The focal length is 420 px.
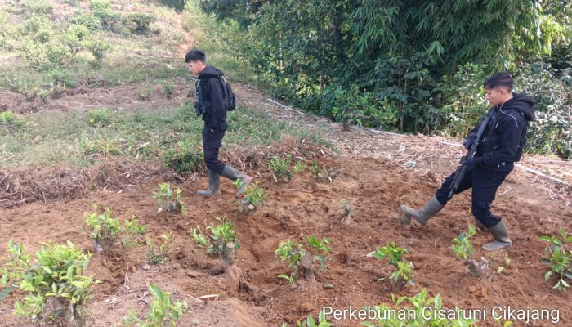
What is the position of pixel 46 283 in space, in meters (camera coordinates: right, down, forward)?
(-1.46, 0.73, 2.57)

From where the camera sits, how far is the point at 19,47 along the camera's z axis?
12453 millimetres

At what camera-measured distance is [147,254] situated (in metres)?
3.68

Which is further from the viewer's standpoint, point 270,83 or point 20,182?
point 270,83

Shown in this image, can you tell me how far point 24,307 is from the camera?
291 cm

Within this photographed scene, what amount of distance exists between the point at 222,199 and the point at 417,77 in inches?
179

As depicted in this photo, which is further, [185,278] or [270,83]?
[270,83]

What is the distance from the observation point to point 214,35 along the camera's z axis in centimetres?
1577

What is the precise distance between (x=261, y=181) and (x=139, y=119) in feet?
10.1

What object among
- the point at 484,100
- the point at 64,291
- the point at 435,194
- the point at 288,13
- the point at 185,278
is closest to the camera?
the point at 64,291

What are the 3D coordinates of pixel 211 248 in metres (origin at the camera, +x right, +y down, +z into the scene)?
(-0.66, 0.74, 3.70)

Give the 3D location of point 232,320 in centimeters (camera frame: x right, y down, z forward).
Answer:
(-36, 107, 287)

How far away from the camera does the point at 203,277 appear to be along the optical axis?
3.51m

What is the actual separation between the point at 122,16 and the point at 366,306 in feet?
57.8

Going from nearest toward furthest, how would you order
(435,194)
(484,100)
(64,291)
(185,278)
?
(64,291) < (185,278) < (435,194) < (484,100)

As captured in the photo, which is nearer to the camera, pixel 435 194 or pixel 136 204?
pixel 435 194

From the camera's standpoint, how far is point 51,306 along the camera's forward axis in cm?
265

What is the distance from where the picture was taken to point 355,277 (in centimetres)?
352

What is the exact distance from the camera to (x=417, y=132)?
7.37 meters

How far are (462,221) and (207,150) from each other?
293cm

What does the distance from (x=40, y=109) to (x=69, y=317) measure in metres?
6.80

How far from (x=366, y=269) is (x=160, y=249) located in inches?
71.7

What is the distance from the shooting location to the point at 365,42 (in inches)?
314
